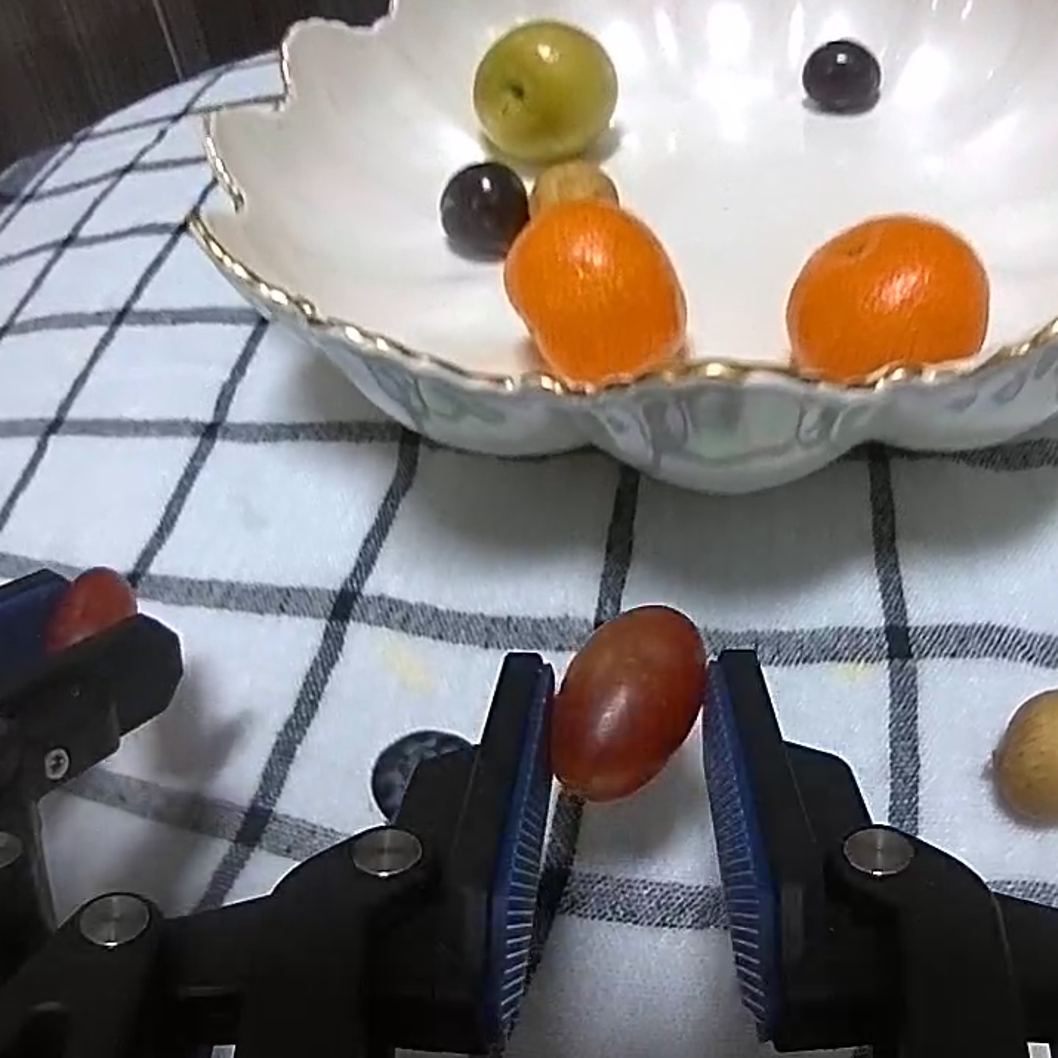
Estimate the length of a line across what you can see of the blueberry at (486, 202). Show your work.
True size ≈ 2.8 cm
Edges: (457, 249), (509, 168)
Apparent size = √((509 − 457)² + (249 − 168)²) = 96 px
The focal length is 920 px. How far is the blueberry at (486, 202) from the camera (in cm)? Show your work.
Distance = focal length × true size / apparent size = 920 × 2.8 / 96 = 26.8 cm
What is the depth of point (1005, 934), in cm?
6.3
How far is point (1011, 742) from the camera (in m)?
0.140
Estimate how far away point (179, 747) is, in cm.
16.8
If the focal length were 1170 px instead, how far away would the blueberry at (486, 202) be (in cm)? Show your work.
Distance = focal length × true size / apparent size = 1170 × 2.8 / 96 = 34.1 cm
